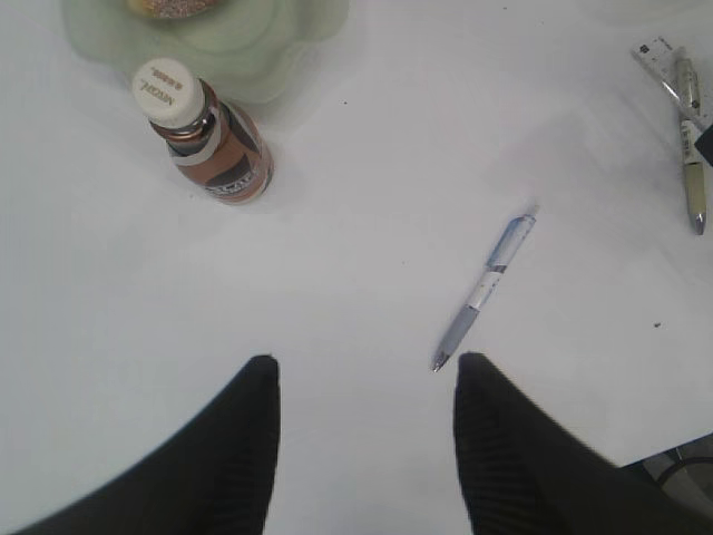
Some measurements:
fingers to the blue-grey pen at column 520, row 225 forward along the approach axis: 29.7 centimetres
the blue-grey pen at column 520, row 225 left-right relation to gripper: Right
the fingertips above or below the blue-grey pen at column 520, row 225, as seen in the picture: Below
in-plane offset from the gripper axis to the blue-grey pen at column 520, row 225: Right 12.0 centimetres, down 6.0 centimetres
